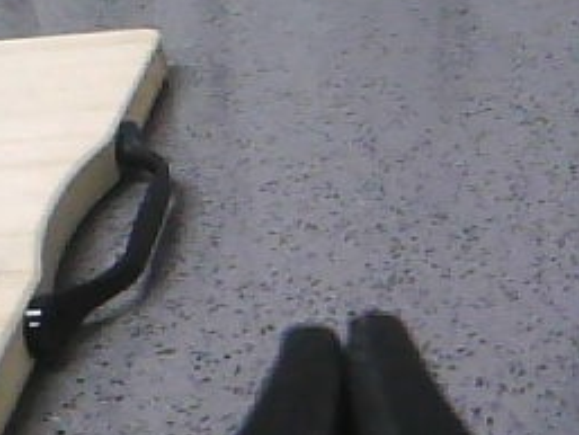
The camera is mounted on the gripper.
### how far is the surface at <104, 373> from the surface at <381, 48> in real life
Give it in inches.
8.4

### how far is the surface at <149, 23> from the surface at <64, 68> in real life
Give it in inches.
3.9

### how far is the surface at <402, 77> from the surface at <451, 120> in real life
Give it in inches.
1.7

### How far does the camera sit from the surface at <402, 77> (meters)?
0.414

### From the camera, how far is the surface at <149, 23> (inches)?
19.8

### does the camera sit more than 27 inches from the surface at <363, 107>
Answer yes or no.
No.

